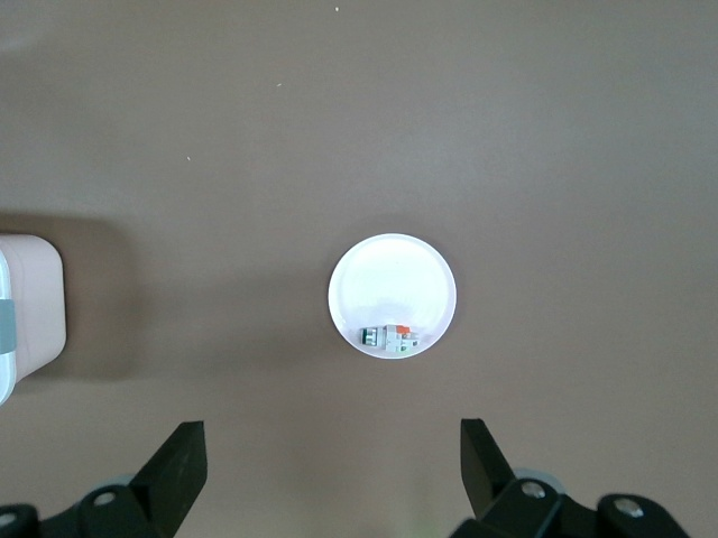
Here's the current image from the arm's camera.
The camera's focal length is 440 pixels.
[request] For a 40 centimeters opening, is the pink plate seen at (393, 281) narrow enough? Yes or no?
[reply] yes
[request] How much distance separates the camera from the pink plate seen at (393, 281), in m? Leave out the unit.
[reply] 0.640
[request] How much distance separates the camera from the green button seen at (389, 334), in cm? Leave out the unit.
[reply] 62.1
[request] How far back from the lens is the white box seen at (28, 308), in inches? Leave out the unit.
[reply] 21.9
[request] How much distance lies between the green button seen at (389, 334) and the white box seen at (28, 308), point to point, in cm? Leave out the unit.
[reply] 47.8
